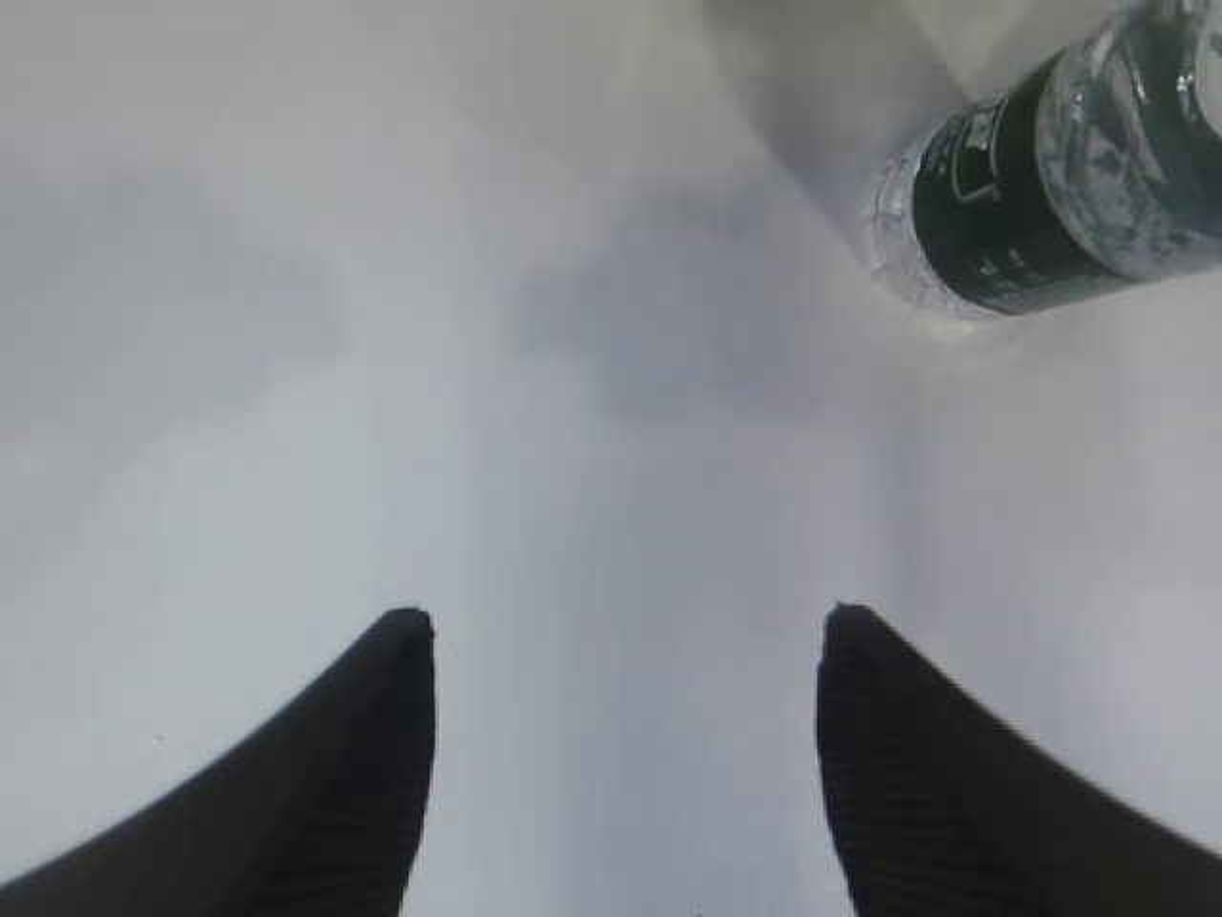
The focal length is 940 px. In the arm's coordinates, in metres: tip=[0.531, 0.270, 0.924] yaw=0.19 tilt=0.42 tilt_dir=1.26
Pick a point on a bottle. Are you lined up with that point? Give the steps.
Bottle: pixel (1072, 190)
Spot straight below the gripper: (516, 544)
Error right in the picture ~ 0.100 m
Error up in the picture ~ 0.080 m
Picture right, in the arm's axes = (cos(yaw), sin(yaw)) = (cos(0.19), sin(0.19)) = (0.982, 0.189)
Picture up, in the arm's axes = (-sin(yaw), cos(yaw)) = (-0.189, 0.982)
Move = error right * picture right + error up * picture up = 0.100 * (0.982, 0.189) + 0.080 * (-0.189, 0.982) = (0.083, 0.097) m
Target = tip + move = (0.531, 0.270) + (0.083, 0.097) = (0.614, 0.367) m
Distance to move = sqrt(0.083**2 + 0.097**2) = 0.128 m
Lined up (within 0.02 m)? 0.128 >= 0.02, so no
